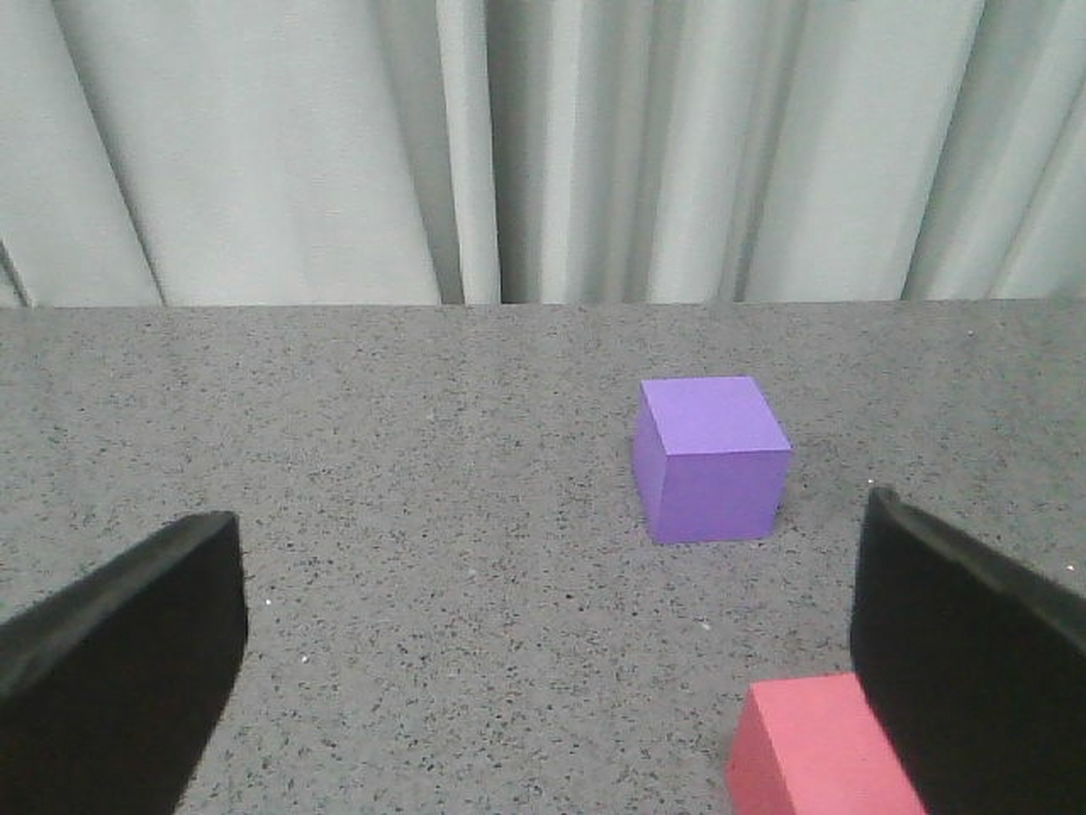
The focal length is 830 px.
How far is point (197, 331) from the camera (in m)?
0.572
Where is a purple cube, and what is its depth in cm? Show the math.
Position in the image: (710, 442)
Endpoints: (709, 377), (716, 538)
Apparent size = √((716 − 709)² + (538 − 377)²) = 161 px
Physical size ≈ 8.2 cm
Distance = focal length × physical size ÷ apparent size = 830 × 8.2 ÷ 161 = 42.3 cm
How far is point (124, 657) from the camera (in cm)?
7.1
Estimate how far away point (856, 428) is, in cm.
50.5
